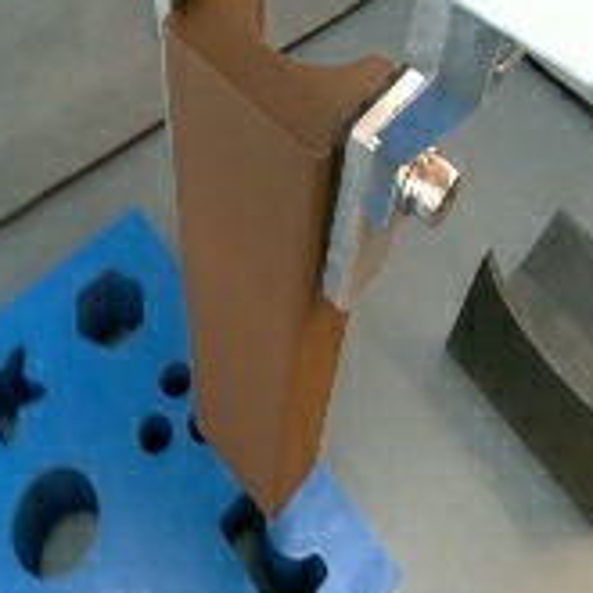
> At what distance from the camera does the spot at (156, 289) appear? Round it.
33 cm
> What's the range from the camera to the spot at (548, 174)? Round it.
47 cm
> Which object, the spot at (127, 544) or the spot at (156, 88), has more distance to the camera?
The spot at (156, 88)
